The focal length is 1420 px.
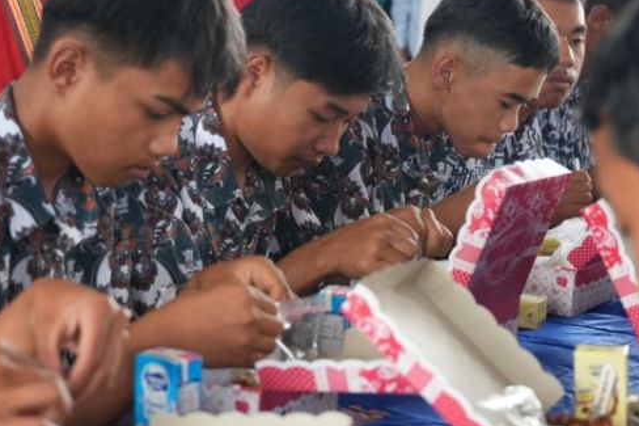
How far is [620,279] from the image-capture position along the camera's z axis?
6.49ft

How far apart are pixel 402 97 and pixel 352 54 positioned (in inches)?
24.4

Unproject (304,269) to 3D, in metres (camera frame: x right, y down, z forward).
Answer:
(-0.02, 0.08, 2.07)

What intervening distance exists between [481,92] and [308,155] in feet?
1.83

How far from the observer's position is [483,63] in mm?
2643

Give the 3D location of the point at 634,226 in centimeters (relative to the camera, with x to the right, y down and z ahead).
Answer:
(22, 1, 100)

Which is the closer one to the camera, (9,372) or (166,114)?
(9,372)

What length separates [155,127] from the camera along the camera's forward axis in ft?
5.47

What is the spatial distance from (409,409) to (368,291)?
1.04 feet

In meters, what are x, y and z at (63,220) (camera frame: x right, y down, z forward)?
(-0.32, 0.01, 1.74)

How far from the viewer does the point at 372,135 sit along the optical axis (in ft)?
8.76

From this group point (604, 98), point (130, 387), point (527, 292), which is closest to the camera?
point (604, 98)

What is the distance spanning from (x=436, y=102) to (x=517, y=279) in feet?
2.13

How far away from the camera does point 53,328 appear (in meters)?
1.26

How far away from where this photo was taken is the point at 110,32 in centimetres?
164

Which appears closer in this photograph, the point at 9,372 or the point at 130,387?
the point at 9,372

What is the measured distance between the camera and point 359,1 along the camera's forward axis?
2244 millimetres

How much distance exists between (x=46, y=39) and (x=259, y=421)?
2.11ft

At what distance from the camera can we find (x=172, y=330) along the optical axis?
158 centimetres

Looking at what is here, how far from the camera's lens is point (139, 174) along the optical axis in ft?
5.67

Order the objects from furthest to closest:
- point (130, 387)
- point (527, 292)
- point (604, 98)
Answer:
point (527, 292)
point (130, 387)
point (604, 98)

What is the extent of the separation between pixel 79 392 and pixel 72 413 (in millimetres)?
90

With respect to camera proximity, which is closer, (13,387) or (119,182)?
(13,387)
